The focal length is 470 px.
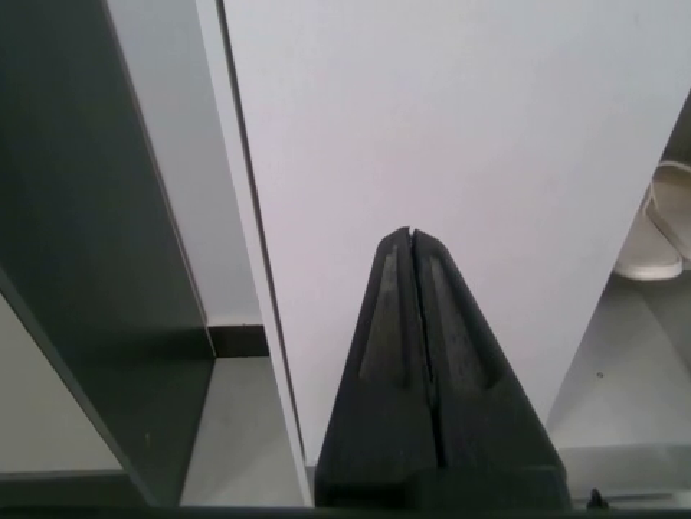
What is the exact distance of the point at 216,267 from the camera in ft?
2.30

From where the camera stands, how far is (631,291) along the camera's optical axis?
68.2cm

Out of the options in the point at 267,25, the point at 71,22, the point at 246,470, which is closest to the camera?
the point at 267,25

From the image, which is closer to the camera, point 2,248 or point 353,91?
point 353,91

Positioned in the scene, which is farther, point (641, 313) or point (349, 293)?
point (641, 313)

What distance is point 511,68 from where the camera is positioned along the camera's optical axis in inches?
9.82

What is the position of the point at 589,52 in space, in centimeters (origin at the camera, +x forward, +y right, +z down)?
(24.4, 12.7, -10.7)

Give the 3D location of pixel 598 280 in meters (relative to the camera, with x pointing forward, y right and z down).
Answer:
(0.342, 0.185, 0.015)

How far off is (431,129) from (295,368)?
0.23m

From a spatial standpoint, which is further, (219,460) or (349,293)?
(219,460)

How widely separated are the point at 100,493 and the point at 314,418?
0.998ft

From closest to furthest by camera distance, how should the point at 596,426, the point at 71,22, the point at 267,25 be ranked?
the point at 267,25 < the point at 71,22 < the point at 596,426

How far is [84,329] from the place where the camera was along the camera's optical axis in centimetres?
43.9

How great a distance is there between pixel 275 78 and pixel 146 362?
1.373 feet

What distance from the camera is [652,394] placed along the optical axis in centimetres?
56.8

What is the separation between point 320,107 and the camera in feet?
0.86

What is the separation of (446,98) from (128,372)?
1.436 feet

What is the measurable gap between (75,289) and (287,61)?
0.30 metres

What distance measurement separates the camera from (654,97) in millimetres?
257

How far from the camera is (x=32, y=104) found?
0.38 metres

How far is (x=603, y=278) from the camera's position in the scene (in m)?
0.34

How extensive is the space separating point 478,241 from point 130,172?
39.2 centimetres

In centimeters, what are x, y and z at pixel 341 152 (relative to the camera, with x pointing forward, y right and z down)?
(28.0, -0.2, -6.2)
